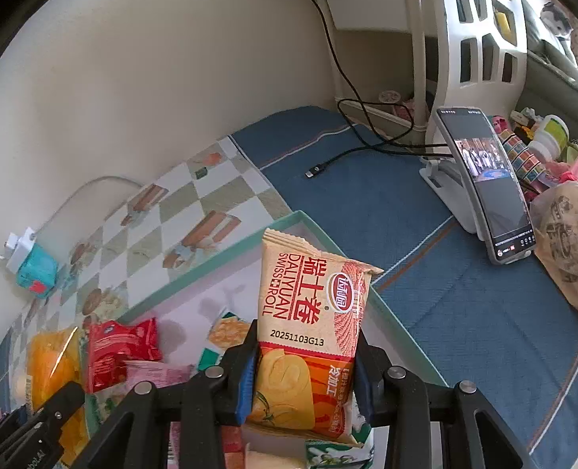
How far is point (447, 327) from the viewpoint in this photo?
150 millimetres

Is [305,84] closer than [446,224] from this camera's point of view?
No

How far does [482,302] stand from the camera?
153 mm

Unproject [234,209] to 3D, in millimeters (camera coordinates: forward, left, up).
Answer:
(289, 65, 31)

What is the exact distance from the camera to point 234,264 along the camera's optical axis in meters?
0.223

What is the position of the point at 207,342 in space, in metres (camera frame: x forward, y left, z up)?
(0.155, 0.059, -0.075)

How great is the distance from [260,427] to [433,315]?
0.153m

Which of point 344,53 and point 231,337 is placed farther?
point 344,53

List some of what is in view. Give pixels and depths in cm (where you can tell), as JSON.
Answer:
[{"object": "orange Swiss roll packet", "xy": [312, 307], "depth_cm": 9.6}, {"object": "red pack", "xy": [118, 345], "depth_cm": 15.9}, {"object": "stand", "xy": [451, 192], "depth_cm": 22.8}, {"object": "cable", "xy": [337, 157]}, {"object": "orange pack", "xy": [49, 365]}]

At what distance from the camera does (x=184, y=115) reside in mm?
384

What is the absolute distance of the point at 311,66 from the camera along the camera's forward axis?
16.86 inches

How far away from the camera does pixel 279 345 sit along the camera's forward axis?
0.288ft

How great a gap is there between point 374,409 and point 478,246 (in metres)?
0.209

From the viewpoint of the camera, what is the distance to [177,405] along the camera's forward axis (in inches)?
2.32

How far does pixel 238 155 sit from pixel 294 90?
0.694ft

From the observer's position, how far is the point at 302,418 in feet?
0.242

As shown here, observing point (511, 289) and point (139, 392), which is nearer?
point (139, 392)
